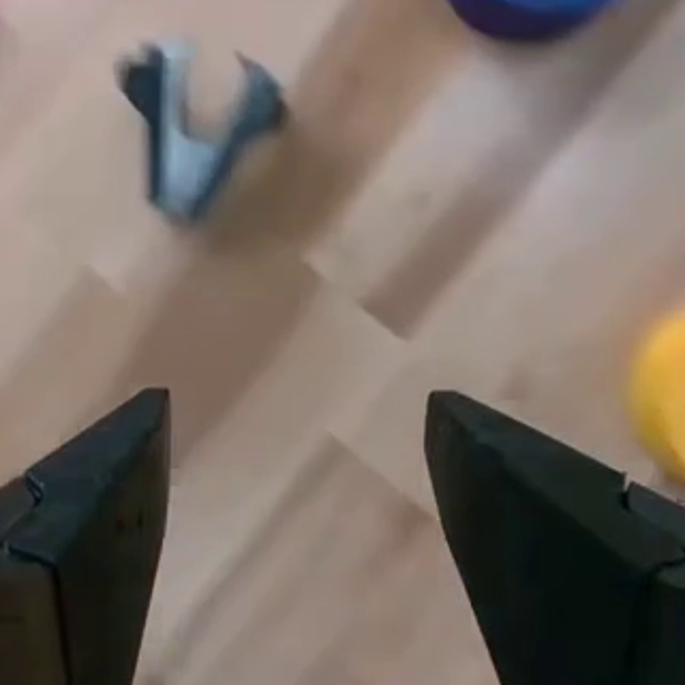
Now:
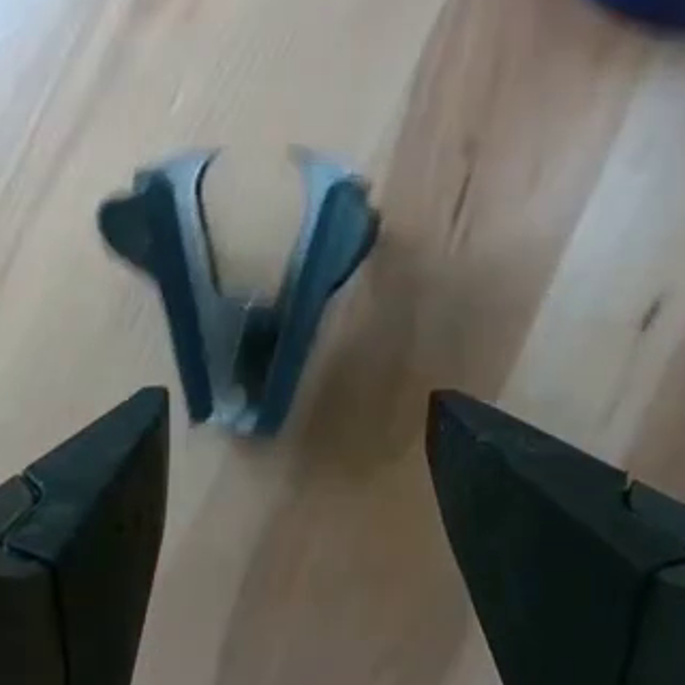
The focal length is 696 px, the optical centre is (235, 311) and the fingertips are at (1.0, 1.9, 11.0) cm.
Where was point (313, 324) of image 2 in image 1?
[235, 161]
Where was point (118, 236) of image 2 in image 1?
[134, 90]
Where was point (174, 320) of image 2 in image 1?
[151, 144]
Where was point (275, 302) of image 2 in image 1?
[214, 145]
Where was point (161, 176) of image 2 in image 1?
[162, 56]
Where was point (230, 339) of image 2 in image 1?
[182, 162]
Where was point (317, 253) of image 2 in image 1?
[244, 122]
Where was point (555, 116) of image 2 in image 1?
[407, 69]
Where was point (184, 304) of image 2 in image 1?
[161, 135]
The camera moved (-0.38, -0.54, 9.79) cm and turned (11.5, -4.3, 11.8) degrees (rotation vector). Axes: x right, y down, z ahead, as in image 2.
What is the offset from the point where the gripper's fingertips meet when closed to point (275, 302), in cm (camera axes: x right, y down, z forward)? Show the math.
In image 1: (214, 145)
Lens distortion: small
With the camera's turn undone = (214, 145) rotated by (-11.5, 4.3, -11.8) degrees = (247, 289)
Shift in x = 247 - 275 = -28 px
Pixels from centre = 247 - 235 = 12 px
Depth = (focal length × move right - pixels from centre × move ahead) / shift = (696 × (-0.38) - 12 × 9.79) / (-28) = (-264.48 - 117.48) / (-28) = -381.96 / (-28) = 13.6 cm
Right of the camera = (x - centre x) × depth / focal length = (275 - 235) × 13.6 / 696 = 0.8 cm
Down from the camera = (y - centre y) × depth / focal length = (302 - 311) × 13.6 / 696 = -0.2 cm
From the fingertips = (right, down, depth) - fingertips = (0.8, -0.2, 13.6) - (1.0, 1.9, 11.0) = (-0.2, -2.1, 2.6) cm
Would closing now pinch that exact spot? no
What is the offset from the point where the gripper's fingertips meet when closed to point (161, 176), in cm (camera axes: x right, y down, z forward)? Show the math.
In image 1: (162, 56)
Lens distortion: small
With the camera's turn undone = (162, 56) rotated by (-11.5, 4.3, -11.8) degrees = (183, 219)
Shift in y = 219 - 176 = 43 px
Pixels from centre = 219 - 311 = -92 px
Depth = (focal length × move down - pixels from centre × move ahead) / shift = (696 × (-0.54) - (-92) × 9.79) / 43 = (-375.84 - (-900.68)) / 43 = 524.84 / 43 = 12.2 cm
Right of the camera = (x - centre x) × depth / focal length = (161 - 235) × 12.2 / 696 = -1.3 cm
Down from the camera = (y - centre y) × depth / focal length = (176 - 311) × 12.2 / 696 = -2.4 cm
From the fingertips = (right, down, depth) - fingertips = (-1.3, -2.4, 12.2) - (1.0, 1.9, 11.0) = (-2.3, -4.3, 1.2) cm
Would closing now pinch that exact spot? no
